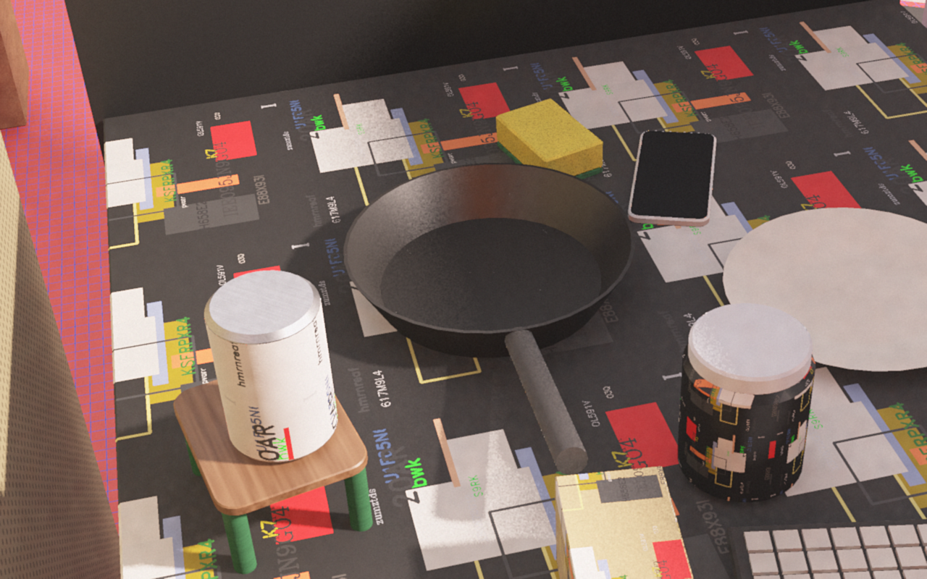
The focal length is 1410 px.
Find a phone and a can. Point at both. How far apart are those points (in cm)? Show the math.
Phone: at (673, 179), depth ≈ 129.0 cm
Can: at (272, 365), depth ≈ 88.3 cm
Gap across the image ≈ 34.4 cm
Depth gap = 129.0 − 88.3 = 40.7 cm
Distance = √(gap across the image² + depth gap²) = √(34.4² + 40.7²) = 53.3 cm
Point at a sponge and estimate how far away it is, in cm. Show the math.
Location: (550, 140)
Edge pixels: (496, 122), (602, 147)
Size in pixels = √((602 − 496)² + (147 − 122)²) = 109 px
Real size ≈ 10.7 cm
Distance = focal length × real size ÷ size in pixels = 1410 × 10.7 ÷ 109 = 138.4 cm
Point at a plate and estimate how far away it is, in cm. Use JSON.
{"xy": [841, 283], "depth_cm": 116.2}
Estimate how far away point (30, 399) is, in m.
1.339
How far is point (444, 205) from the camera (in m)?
1.256
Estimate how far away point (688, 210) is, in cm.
124.9
